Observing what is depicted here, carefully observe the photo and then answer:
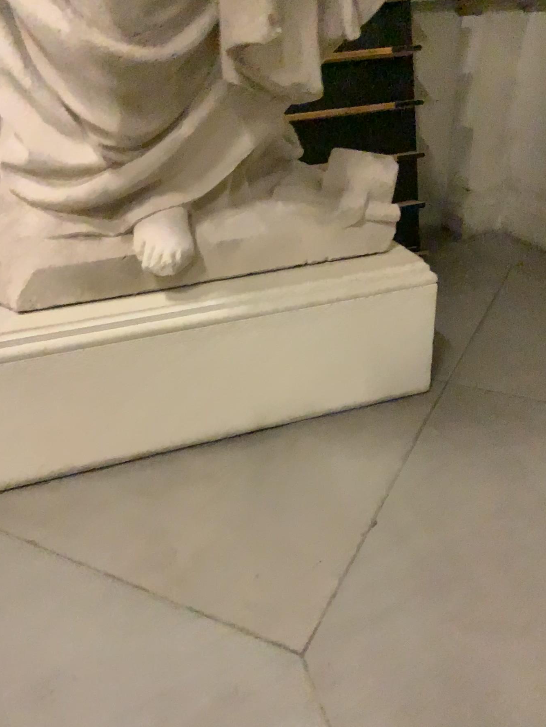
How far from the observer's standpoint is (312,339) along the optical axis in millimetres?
2105

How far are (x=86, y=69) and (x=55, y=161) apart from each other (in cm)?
41

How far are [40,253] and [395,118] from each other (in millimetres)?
2140

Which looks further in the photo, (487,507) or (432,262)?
(432,262)

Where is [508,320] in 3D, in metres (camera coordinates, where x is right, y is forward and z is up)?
(1.02, 2.80, 0.18)

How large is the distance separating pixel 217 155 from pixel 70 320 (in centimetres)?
64

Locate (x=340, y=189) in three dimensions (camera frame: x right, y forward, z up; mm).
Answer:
(219, 2099, 566)

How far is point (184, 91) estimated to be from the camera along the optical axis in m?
1.64

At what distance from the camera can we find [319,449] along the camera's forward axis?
6.86 ft

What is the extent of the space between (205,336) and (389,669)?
3.42 feet

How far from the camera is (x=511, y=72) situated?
3.33 metres

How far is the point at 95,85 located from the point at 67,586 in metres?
1.24

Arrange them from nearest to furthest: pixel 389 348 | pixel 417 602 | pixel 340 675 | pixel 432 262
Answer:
1. pixel 340 675
2. pixel 417 602
3. pixel 389 348
4. pixel 432 262

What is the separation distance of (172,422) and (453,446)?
896 millimetres

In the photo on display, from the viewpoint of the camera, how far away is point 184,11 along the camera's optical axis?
1.48 m

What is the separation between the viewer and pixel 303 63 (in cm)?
156

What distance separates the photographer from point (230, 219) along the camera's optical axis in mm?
2015

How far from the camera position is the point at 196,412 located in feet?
6.86

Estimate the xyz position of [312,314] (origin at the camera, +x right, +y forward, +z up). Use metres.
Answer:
(0.13, 2.06, 0.15)

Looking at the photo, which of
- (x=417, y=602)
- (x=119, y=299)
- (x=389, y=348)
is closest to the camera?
(x=417, y=602)

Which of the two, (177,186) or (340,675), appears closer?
(340,675)

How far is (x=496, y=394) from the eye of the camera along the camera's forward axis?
2.30 metres

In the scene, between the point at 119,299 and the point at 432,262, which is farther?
the point at 432,262
